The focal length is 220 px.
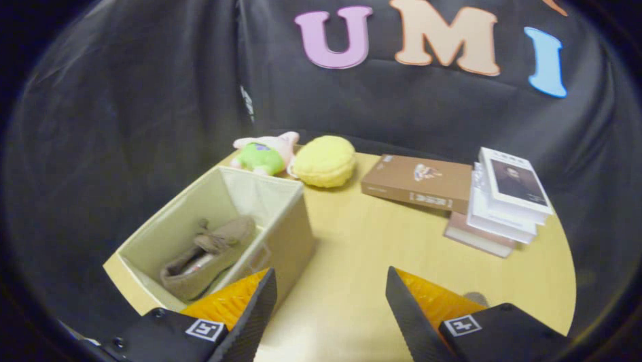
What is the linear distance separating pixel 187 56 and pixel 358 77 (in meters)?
0.673

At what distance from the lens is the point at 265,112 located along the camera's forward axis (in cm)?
100.4

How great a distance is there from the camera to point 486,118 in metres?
0.607

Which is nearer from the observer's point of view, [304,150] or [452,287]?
[452,287]

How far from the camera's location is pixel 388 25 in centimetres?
57.4

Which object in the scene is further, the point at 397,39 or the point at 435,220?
the point at 397,39

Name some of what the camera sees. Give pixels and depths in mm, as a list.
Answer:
- beige fabric storage box (291, 235): 324 mm
- round yellow cushion (323, 161): 551 mm
- table (356, 262): 395 mm
- brown book (417, 182): 498 mm

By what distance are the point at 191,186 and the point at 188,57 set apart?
658mm

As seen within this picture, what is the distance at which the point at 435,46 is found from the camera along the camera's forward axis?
1.814 feet

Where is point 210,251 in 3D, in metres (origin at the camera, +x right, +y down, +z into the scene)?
(-0.194, 0.138, 0.338)

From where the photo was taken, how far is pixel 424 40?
1.825 ft

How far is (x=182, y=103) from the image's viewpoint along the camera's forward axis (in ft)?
2.196

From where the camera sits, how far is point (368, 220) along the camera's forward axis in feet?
1.595

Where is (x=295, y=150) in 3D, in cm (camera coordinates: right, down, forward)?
(-9.2, -12.6, 79.8)

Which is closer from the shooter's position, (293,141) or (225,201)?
(225,201)

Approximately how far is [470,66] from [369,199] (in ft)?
2.079

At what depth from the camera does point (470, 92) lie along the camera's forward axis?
23.11 inches

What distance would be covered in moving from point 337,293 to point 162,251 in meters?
0.327
